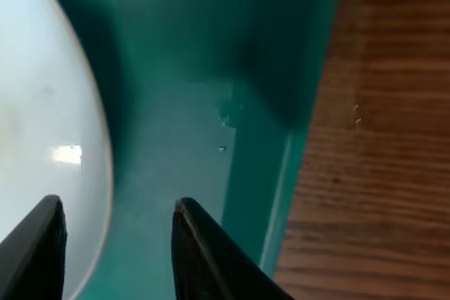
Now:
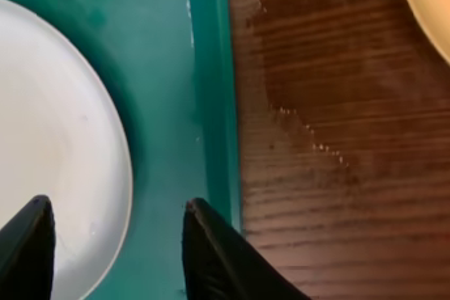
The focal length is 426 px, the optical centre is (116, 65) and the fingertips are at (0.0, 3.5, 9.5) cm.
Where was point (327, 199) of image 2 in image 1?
[400, 267]
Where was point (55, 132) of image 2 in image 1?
out of view
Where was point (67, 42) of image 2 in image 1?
out of view
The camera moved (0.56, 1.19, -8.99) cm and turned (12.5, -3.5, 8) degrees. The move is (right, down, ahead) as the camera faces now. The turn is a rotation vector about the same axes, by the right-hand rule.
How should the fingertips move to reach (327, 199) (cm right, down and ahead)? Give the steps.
Match in image 1: (400, 267)
Lens distortion: small
Without the rotation = (400, 267) rotated by (-12.5, 3.5, -8) degrees = (520, 356)
Shift in x = 520 - 327 = 193 px
Pixels from centre = 520 - 116 = 404 px
Depth = (focal length * move right - pixels from centre * move ahead) / shift = (426 * 0.56 - 404 * (-8.99)) / 193 = (238.56 - (-3631.96)) / 193 = 3870.52 / 193 = 20.1 cm
Right of the camera ≈ 10.1 cm
Down from the camera ≈ 6.4 cm
Offset = (right, down, depth) - fingertips = (10.1, 6.4, 20.1) - (0.0, 3.5, 9.5) = (10.1, 2.9, 10.6) cm
If I closed now, would that point be between the fingertips? no
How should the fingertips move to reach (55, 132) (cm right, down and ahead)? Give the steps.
Match in image 1: out of view, so can't triangulate
Depth ≈ 23.0 cm
Right of the camera = (x - centre x) * depth / focal length = (55 - 116) * 23.0 / 426 = -3.3 cm
Down from the camera = (y - centre y) * depth / focal length = (132 - 65) * 23.0 / 426 = 3.6 cm
Offset = (right, down, depth) - fingertips = (-3.3, 3.6, 23.0) - (0.0, 3.5, 9.5) = (-3.3, 0.1, 13.5) cm
If I closed now, would that point be between the fingertips? no
